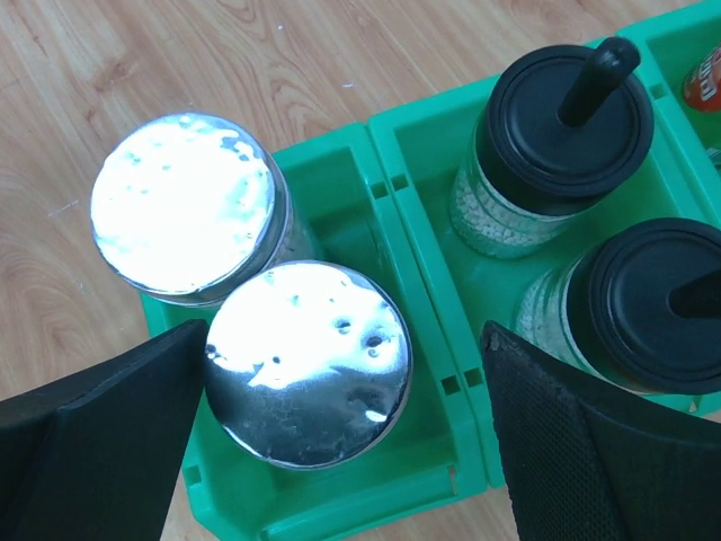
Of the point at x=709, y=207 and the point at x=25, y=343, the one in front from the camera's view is the point at x=709, y=207.
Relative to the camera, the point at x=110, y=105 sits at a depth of 13 inches.
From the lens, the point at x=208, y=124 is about 6 inches away.
